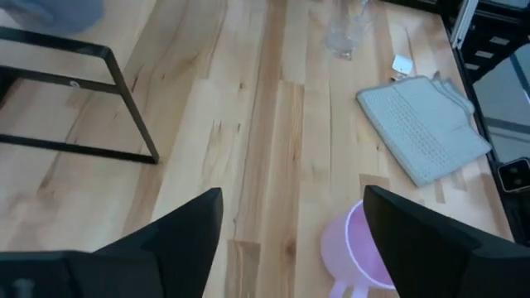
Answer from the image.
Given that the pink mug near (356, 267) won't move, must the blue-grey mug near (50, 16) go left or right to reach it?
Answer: right
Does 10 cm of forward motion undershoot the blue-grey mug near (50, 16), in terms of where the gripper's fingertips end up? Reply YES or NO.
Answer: YES
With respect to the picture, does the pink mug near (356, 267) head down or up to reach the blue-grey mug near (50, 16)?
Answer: up
